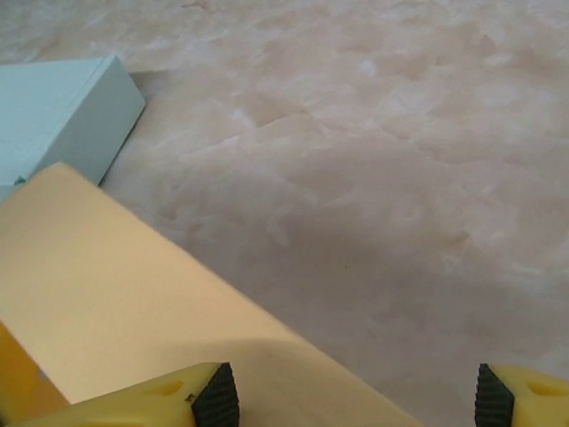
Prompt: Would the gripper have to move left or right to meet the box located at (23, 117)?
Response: left

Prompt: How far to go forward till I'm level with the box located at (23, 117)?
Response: 20.4 cm

